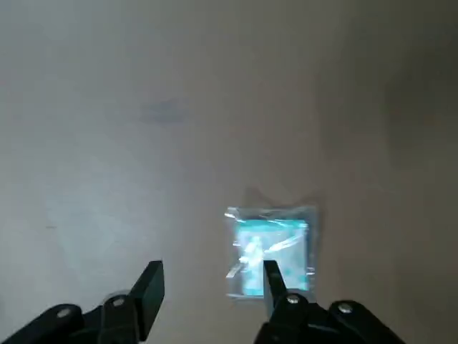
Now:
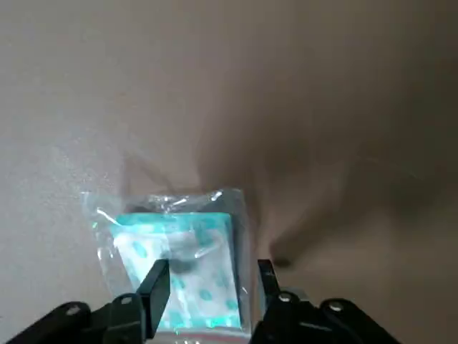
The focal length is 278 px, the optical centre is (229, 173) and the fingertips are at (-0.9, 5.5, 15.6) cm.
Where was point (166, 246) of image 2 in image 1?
[267, 239]
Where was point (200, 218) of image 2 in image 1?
[288, 223]
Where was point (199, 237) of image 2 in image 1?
[286, 234]
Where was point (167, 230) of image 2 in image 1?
[268, 229]
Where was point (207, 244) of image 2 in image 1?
[291, 238]
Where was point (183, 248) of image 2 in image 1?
[276, 240]
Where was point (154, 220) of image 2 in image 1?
[262, 223]
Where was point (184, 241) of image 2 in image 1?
[277, 236]
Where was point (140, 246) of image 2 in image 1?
[252, 239]
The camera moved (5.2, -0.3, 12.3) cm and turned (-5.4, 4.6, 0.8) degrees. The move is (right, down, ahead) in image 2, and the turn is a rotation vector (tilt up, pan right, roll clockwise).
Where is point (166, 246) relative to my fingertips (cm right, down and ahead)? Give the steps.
Same point in image 1: (267, 239)
Lens distortion: small
With the camera's turn undone = (267, 239) rotated by (5.4, -4.6, -0.8) degrees = (245, 211)
Shift in x = 245 - 166 = 79 px
Pixels from centre = 245 - 229 = 16 px
Depth = (focal length · move right - pixels from centre · move ahead) / shift = (278 · 5.2 - 16 · 12.3) / 79 = (1445.6 - 196.8) / 79 = 1248.8 / 79 = 15.8 cm
Right of the camera = (x - centre x) · depth / focal length = (166 - 229) · 15.8 / 278 = -3.6 cm
Down from the camera = (y - centre y) · depth / focal length = (246 - 173) · 15.8 / 278 = 4.1 cm
From the fingertips = (right, down, depth) - fingertips = (-3.6, 4.1, 15.8) - (-0.9, 5.5, 15.6) = (-2.7, -1.4, 0.2) cm
Would closing now pinch that exact spot? maybe
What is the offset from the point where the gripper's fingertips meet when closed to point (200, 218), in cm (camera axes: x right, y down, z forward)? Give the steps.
Same point in image 1: (288, 223)
Lens distortion: small
With the camera's turn undone = (288, 223) rotated by (5.4, -4.6, -0.8) degrees = (265, 195)
Shift in x = 265 - 200 = 65 px
Pixels from centre = 265 - 229 = 36 px
Depth = (focal length · move right - pixels from centre · move ahead) / shift = (278 · 5.2 - 36 · 12.3) / 65 = (1445.6 - 442.8) / 65 = 1002.8 / 65 = 15.4 cm
Right of the camera = (x - centre x) · depth / focal length = (200 - 229) · 15.4 / 278 = -1.6 cm
Down from the camera = (y - centre y) · depth / focal length = (218 - 173) · 15.4 / 278 = 2.5 cm
From the fingertips = (right, down, depth) - fingertips = (-1.6, 2.5, 15.4) - (-0.9, 5.5, 15.6) = (-0.7, -3.0, -0.2) cm
Would closing now pinch that exact spot? no
